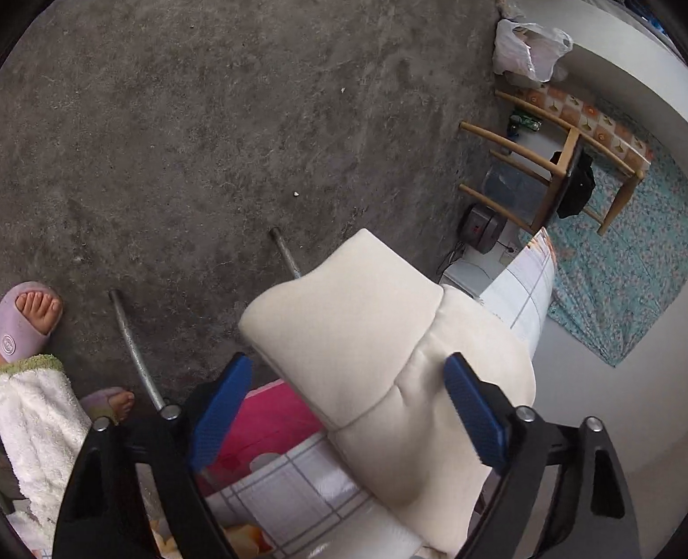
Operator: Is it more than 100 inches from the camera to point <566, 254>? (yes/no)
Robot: no
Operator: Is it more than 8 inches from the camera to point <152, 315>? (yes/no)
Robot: yes
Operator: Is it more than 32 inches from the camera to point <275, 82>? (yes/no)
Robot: no
